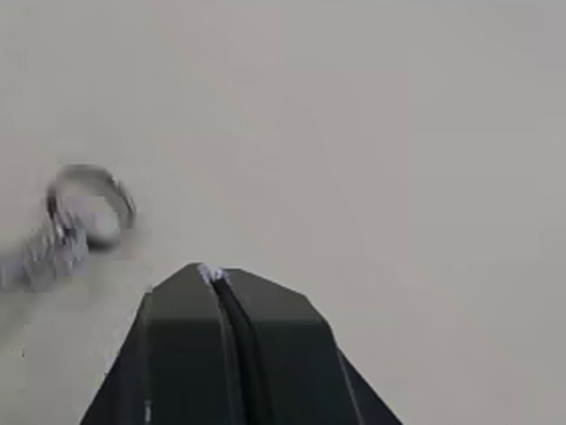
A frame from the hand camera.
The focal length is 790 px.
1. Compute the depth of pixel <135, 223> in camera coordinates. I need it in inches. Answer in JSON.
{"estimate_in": 7}
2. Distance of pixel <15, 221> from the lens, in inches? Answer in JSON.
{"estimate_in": 6}
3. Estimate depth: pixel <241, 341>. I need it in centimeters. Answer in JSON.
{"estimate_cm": 7}
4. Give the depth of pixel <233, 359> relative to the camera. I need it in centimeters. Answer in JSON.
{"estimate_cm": 7}
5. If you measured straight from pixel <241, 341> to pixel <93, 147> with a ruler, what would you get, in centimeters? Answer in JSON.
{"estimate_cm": 11}
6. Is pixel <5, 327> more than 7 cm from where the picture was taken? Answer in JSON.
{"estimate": true}
